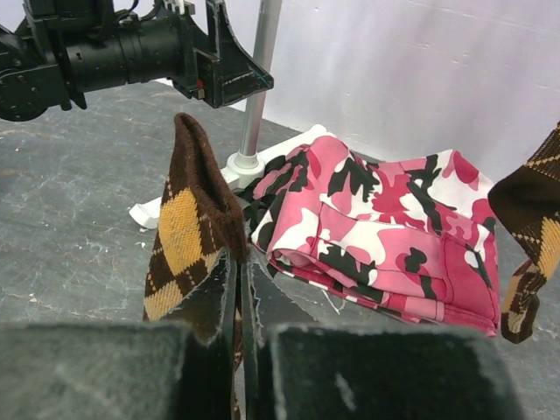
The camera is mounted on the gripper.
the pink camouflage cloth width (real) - 32 centimeters.
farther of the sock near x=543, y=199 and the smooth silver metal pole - The smooth silver metal pole.
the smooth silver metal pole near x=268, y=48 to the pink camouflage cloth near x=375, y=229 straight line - 25 centimeters.
